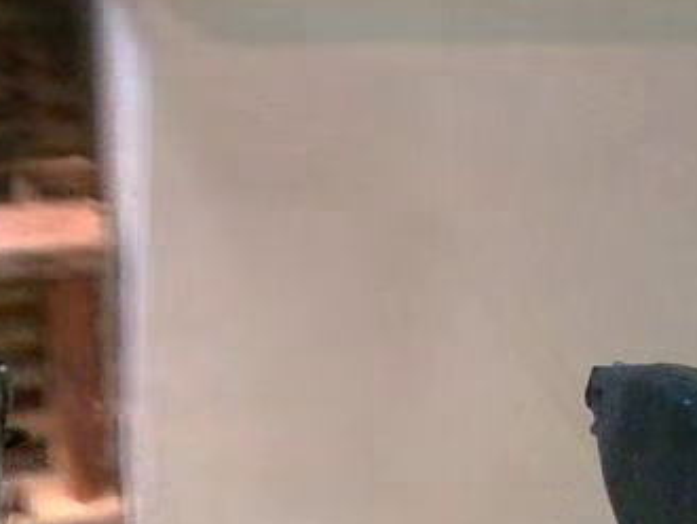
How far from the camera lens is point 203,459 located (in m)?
0.43

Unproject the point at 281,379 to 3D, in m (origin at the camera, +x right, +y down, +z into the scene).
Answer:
(-0.032, 0.056, 0.408)

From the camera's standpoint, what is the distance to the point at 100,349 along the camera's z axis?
40.0cm

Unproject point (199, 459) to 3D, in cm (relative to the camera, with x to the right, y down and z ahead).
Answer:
(-7.6, 10.1, 43.1)

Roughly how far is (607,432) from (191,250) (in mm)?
257

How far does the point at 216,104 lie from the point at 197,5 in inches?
1.48

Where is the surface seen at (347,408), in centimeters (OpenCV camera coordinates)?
(-0.1, 7.5, 43.6)

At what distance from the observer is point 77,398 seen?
426 millimetres

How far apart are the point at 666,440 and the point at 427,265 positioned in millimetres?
297

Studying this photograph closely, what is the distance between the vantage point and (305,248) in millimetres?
357

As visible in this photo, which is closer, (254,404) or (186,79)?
(186,79)

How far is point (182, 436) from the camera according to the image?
415mm

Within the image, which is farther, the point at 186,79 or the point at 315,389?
the point at 315,389

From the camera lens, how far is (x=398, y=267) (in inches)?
14.95

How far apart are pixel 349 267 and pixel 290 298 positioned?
2.9cm

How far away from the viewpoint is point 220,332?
1.231 feet

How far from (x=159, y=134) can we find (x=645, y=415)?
0.790 feet

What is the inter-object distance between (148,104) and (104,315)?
125mm

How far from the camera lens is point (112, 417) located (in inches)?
16.54

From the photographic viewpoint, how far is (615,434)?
0.324 ft
